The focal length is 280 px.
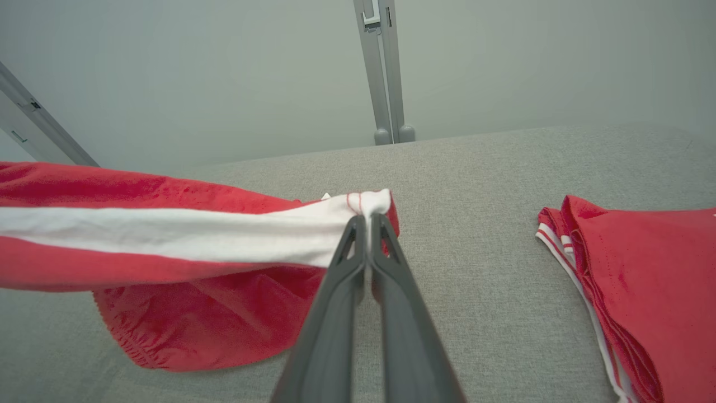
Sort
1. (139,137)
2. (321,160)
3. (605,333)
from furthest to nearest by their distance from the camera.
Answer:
(139,137)
(321,160)
(605,333)

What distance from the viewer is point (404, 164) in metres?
0.394

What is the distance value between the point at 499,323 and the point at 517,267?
5.7 centimetres

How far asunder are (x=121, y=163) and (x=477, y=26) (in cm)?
111.7

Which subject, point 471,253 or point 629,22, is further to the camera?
point 629,22

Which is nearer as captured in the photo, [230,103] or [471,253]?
[471,253]

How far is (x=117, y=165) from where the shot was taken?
916 millimetres

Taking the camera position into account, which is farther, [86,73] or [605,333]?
[86,73]

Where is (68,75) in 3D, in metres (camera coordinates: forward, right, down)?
(0.702, -0.779, -0.336)

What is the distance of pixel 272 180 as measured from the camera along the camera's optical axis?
424 mm

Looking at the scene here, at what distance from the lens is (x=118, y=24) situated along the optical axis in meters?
0.605

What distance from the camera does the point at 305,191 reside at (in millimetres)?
384

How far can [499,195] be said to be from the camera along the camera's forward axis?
0.314 metres

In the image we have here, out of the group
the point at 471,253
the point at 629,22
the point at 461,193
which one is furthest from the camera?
the point at 629,22

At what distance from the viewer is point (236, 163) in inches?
19.98

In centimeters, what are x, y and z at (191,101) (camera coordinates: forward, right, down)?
(72.7, -44.4, -26.3)

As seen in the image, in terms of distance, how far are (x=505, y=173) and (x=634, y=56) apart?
1.698 feet

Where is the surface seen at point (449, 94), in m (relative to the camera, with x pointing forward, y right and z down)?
(0.652, 0.217, -0.251)

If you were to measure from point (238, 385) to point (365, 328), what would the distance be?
11.5 centimetres

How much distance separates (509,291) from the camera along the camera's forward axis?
23.4 cm

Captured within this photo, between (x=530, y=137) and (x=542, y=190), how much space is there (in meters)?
0.129

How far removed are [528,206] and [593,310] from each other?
0.118m

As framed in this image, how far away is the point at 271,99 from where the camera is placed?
2.308 feet
